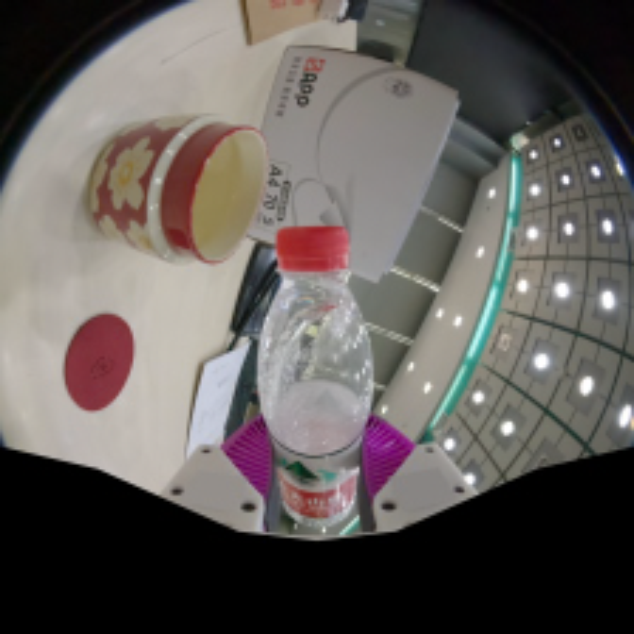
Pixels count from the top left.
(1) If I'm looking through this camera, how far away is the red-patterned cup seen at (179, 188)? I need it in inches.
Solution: Approximately 3 inches.
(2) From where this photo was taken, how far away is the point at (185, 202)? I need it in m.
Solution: Approximately 0.08 metres.
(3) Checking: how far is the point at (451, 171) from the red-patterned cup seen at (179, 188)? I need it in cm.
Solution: Approximately 569 centimetres.
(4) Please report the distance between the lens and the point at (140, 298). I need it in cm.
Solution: Approximately 18 centimetres.
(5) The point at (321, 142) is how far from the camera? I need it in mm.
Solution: Approximately 243 millimetres.
